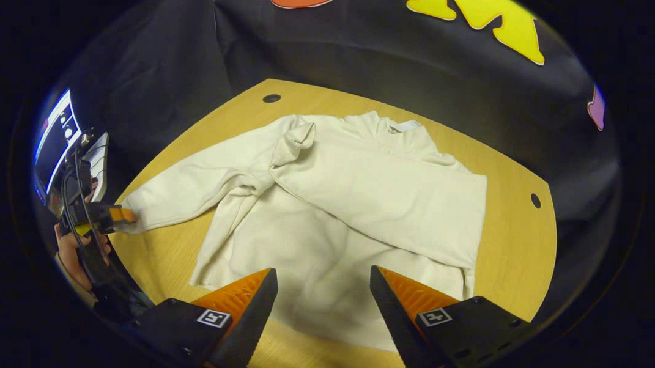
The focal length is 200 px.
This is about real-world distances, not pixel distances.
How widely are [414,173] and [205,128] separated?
1.793ft

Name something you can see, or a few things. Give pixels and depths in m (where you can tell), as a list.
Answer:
- worktop (514, 244)
- garment (355, 202): 0.308 m

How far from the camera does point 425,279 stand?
227 mm

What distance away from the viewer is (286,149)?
320mm

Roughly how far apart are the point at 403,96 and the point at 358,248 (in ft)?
1.562

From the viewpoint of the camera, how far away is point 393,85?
0.464 metres

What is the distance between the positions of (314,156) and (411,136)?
246 mm

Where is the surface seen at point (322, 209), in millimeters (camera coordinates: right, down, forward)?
(-7, 44, 297)

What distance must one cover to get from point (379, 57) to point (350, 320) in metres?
0.620

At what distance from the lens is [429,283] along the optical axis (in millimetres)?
223

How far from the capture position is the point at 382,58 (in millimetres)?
401

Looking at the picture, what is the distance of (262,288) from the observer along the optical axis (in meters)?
0.109

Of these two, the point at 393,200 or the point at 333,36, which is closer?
the point at 393,200

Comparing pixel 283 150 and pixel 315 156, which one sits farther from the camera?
pixel 315 156

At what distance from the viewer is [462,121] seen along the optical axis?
442 mm

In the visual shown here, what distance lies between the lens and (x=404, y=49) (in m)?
0.350

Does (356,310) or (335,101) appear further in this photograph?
(335,101)

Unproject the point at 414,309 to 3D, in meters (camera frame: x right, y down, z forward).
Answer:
(0.047, 0.077, 0.077)
